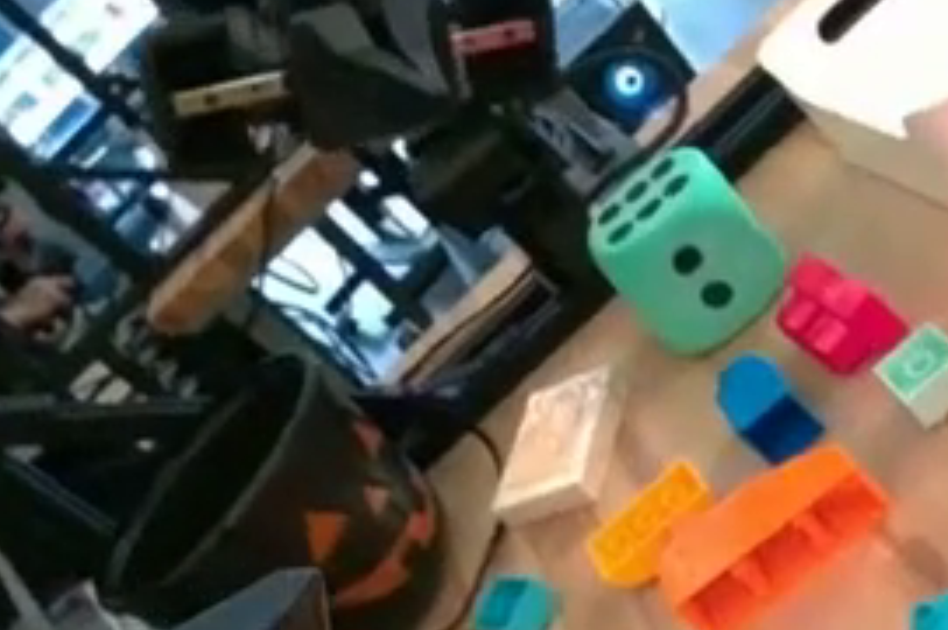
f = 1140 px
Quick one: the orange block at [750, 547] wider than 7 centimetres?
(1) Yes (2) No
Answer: (2) No
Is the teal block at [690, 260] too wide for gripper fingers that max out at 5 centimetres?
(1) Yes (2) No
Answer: (1) Yes
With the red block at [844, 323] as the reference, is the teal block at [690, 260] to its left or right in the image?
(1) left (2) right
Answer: (1) left
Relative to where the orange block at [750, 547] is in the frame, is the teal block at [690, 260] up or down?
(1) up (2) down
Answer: (1) up
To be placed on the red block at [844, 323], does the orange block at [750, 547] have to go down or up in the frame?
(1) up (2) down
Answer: (1) up
